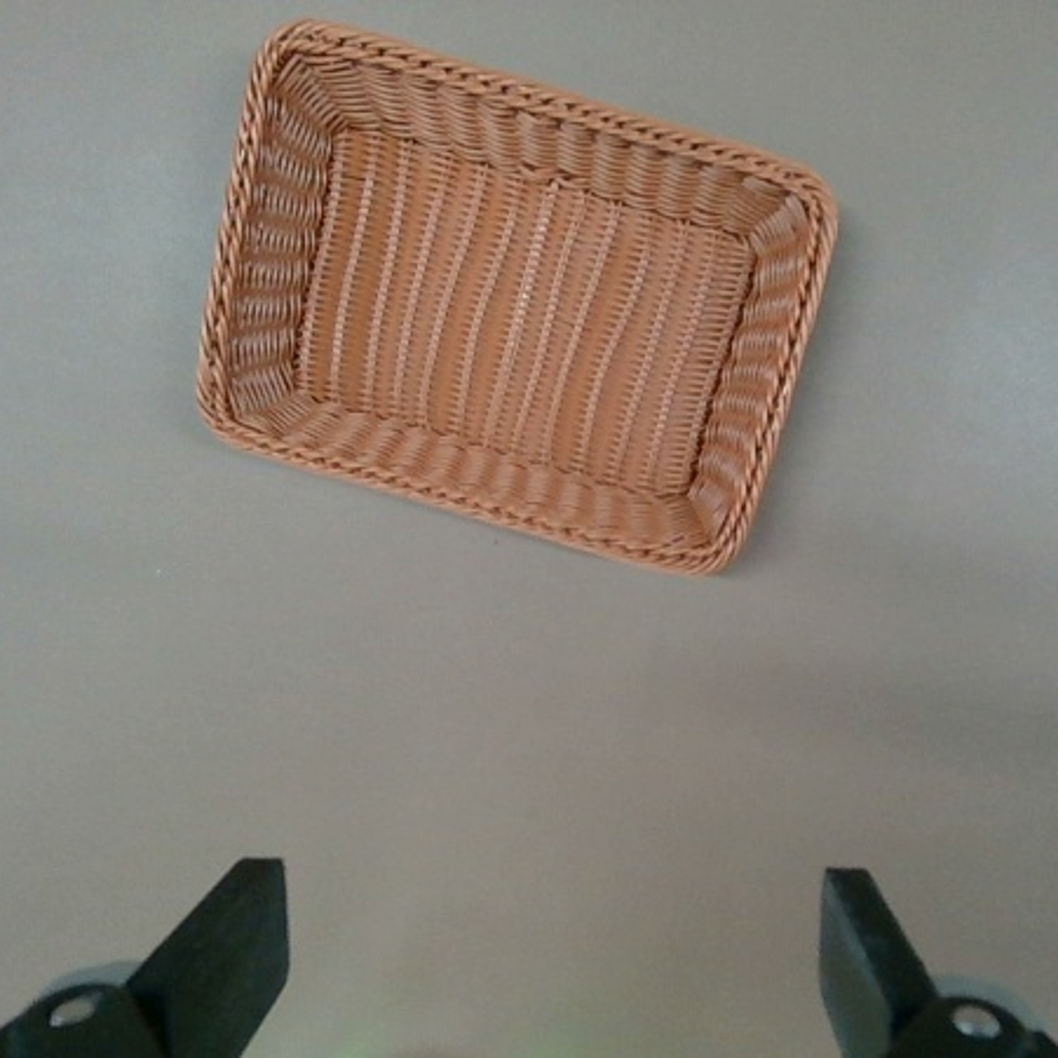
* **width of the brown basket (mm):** 342
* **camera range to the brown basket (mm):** 583
